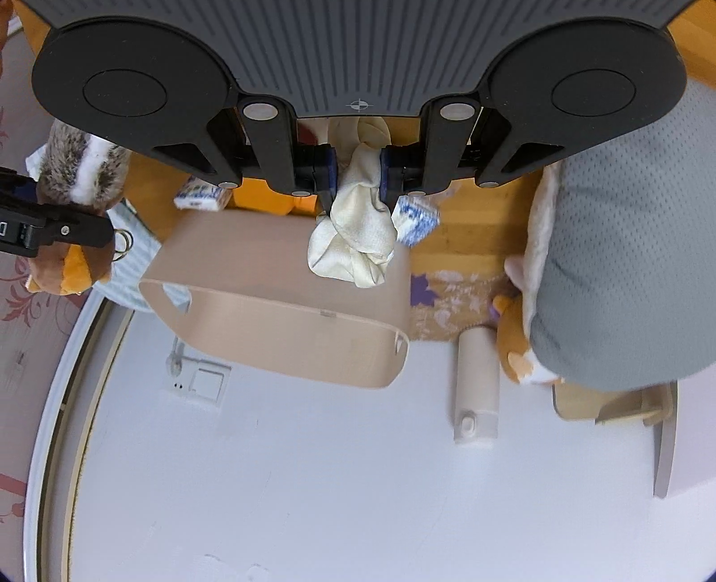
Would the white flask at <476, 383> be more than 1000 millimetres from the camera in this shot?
No.

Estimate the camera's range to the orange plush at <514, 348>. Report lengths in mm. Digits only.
359

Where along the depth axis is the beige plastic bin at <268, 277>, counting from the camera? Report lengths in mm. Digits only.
290

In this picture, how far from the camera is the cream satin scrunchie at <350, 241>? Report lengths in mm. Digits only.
128

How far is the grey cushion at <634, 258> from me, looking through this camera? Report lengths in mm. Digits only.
165

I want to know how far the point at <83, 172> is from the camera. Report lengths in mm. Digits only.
129

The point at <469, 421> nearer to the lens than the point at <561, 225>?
No.

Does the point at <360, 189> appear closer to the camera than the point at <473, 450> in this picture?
Yes.

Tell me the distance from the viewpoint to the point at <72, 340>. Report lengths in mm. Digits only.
593

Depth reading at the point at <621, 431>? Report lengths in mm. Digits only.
383

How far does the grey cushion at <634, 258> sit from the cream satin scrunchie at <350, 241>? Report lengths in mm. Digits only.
192

